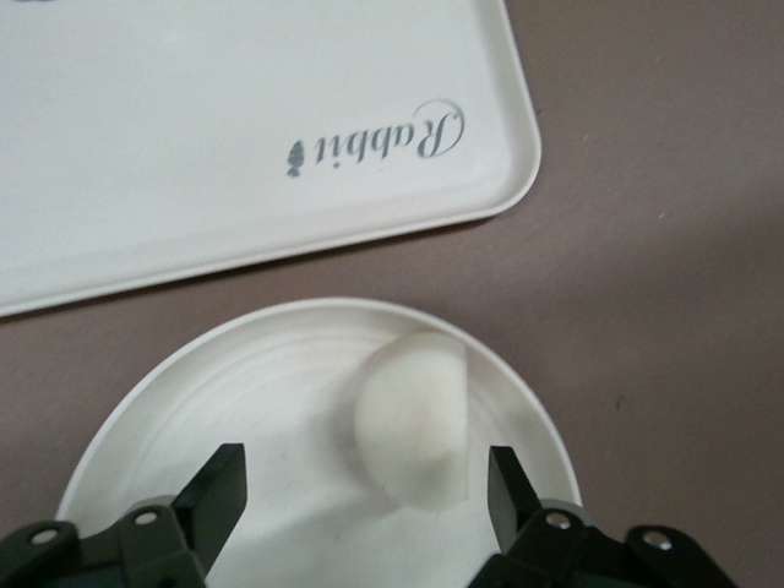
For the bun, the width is 4.7 centimetres.
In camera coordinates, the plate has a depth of 19.3 centimetres.
